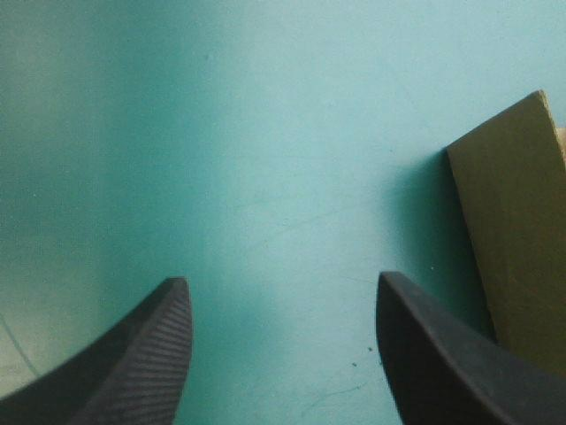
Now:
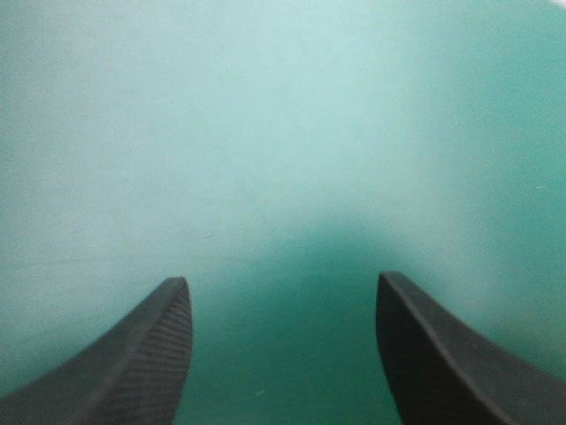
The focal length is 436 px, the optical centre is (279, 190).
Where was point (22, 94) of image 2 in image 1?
[265, 43]
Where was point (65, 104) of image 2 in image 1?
[291, 49]
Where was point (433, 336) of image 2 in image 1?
on the gripper
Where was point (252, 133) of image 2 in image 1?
[432, 64]
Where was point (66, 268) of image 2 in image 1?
[290, 160]
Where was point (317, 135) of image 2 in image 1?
[497, 65]
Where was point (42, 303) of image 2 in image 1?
[277, 180]
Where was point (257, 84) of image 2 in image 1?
[440, 21]
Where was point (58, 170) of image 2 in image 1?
[286, 95]
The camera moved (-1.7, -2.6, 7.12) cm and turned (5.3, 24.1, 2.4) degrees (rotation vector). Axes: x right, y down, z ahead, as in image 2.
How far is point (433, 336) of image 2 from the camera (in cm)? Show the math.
In image 1: it moves with the camera, so can't triangulate
Depth ≈ 8.3 cm
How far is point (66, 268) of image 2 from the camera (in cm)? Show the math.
In image 1: (290, 160)
Lens distortion: small
With the camera's turn undone = (290, 160) rotated by (-5.3, -24.1, -2.4) degrees = (97, 204)
Parallax in y = 204 - 268 = -64 px
Pixels from centre = 204 - 190 = 14 px
Depth = (focal length × move down - pixels from centre × move ahead) / parallax = (436 × (-2.6) - 14 × 7.12) / (-64) = (-1133.6 - 99.68) / (-64) = -1233.28 / (-64) = 19.3 cm
